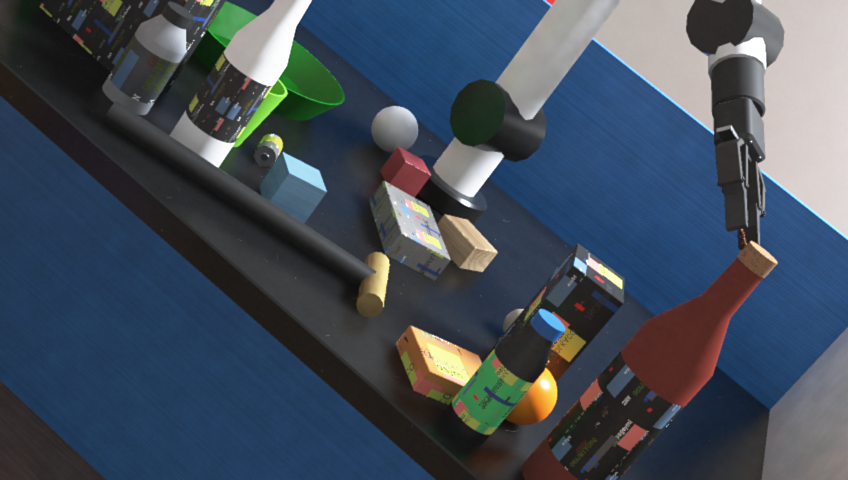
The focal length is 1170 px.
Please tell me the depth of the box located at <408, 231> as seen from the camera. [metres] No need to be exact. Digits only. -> 1.4
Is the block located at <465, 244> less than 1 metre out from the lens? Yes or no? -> No
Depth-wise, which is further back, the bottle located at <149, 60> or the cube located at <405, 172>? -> cube
